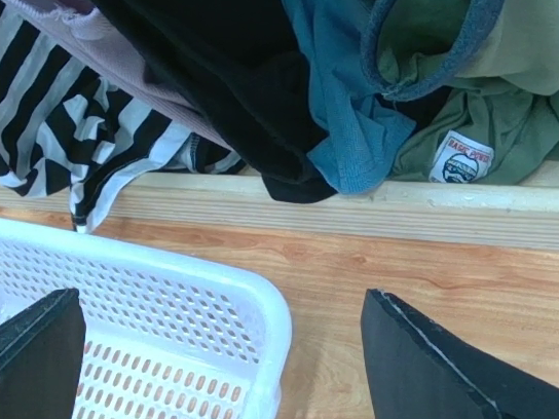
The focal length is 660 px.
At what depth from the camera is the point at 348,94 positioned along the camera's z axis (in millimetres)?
410

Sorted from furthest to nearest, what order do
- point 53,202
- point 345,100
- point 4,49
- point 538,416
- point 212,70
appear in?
point 53,202, point 4,49, point 345,100, point 212,70, point 538,416

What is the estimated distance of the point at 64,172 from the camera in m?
0.480

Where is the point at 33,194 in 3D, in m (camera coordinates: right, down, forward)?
(-0.178, -0.011, 0.466)

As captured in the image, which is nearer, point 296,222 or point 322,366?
point 322,366

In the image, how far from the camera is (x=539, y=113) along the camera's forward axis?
1.400 ft

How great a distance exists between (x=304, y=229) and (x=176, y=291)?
121 millimetres

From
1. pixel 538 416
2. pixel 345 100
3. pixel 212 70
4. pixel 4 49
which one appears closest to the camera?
pixel 538 416

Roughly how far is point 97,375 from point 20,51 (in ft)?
0.800

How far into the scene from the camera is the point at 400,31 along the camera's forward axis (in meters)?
0.308

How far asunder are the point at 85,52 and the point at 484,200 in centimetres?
24.2

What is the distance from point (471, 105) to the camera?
436mm

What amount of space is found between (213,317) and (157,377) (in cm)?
9.3

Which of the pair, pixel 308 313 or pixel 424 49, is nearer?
pixel 424 49

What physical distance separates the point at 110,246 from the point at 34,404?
0.306 m

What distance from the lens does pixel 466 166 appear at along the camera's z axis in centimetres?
43.5

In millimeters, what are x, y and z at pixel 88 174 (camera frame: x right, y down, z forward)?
(-144, -27, 489)

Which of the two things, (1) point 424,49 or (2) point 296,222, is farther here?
(2) point 296,222

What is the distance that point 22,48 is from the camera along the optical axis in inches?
18.11

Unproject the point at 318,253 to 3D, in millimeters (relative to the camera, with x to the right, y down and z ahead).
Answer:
(26, 31, 479)

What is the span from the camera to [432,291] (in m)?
0.438

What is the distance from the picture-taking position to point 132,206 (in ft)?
1.736

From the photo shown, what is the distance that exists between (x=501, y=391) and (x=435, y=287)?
35.8cm
